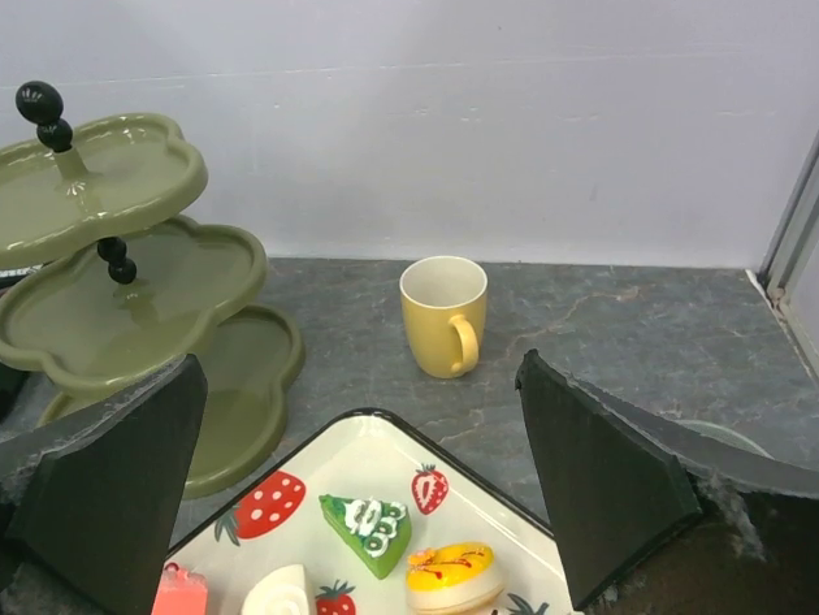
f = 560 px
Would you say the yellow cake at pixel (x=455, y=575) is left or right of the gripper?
right
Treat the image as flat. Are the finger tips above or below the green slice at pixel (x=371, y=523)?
above
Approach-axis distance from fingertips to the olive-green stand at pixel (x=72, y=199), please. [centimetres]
23.9
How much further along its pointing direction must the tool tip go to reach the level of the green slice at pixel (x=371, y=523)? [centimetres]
5.3
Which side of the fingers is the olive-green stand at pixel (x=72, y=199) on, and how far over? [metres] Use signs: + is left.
0.216
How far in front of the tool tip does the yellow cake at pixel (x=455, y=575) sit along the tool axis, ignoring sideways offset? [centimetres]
0.8
